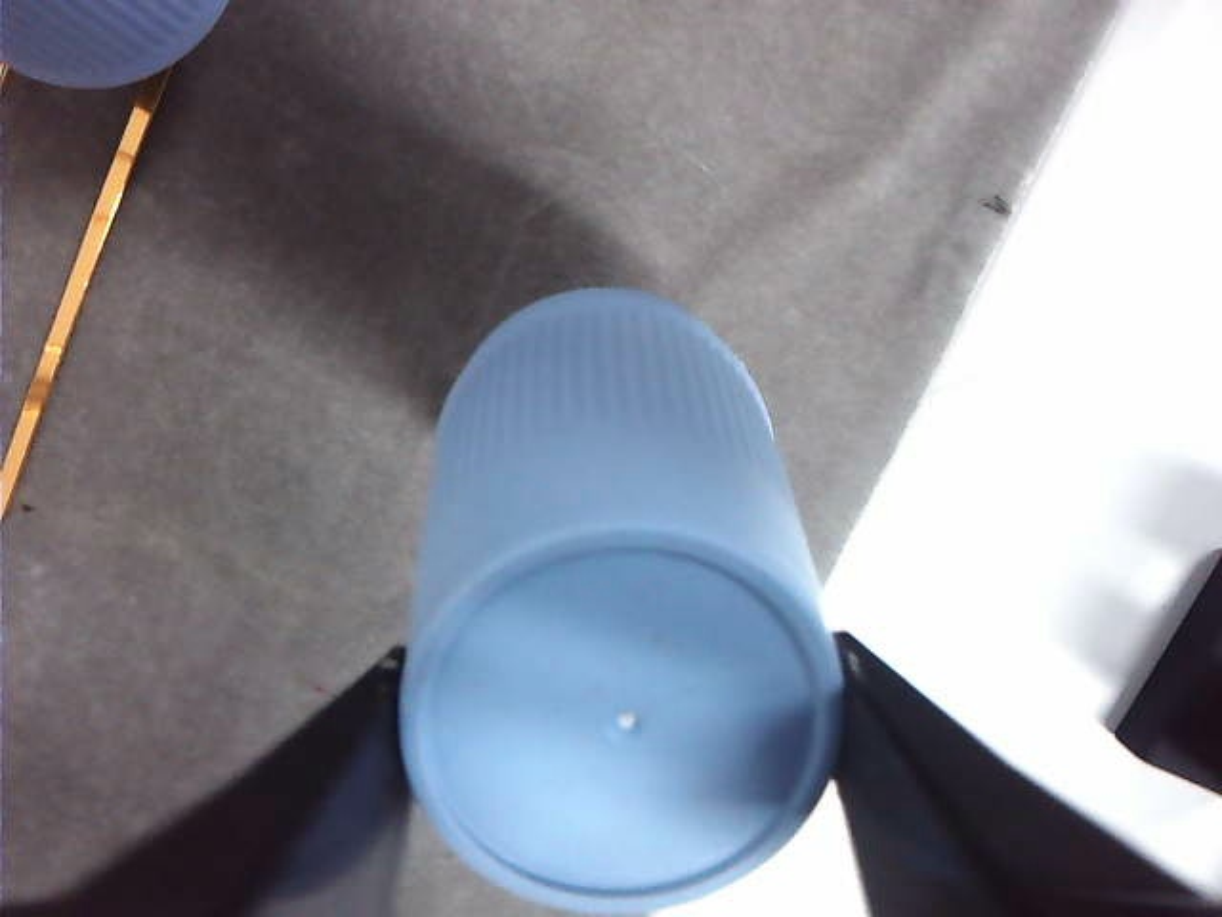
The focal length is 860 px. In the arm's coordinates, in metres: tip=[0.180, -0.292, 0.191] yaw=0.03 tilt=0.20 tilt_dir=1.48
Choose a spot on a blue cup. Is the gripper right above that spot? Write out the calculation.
Blue cup: pixel (621, 707)
Going straight down, the gripper lands at: (632, 667)
Gap right in the picture ≈ -0.002 m
Gap up in the picture ≈ 0.002 m
Picture right, in the arm's axes = (cos(yaw), sin(yaw)) = (cos(0.03), sin(0.03)) = (1.000, 0.030)
Picture up, in the arm's axes = (-sin(yaw), cos(yaw)) = (-0.030, 1.000)
Move = gap right · picture right + gap up · picture up = -0.002 · (1.000, 0.030) + 0.002 · (-0.030, 1.000) = (-0.002, 0.002) m
Target = tip + move = (0.180, -0.292) + (-0.002, 0.002) = (0.178, -0.290) m
Length of the move = √((-0.002)² + 0.002²) = 0.003 m
Lined up (within 0.02 m)? 0.003 < 0.02, so yes
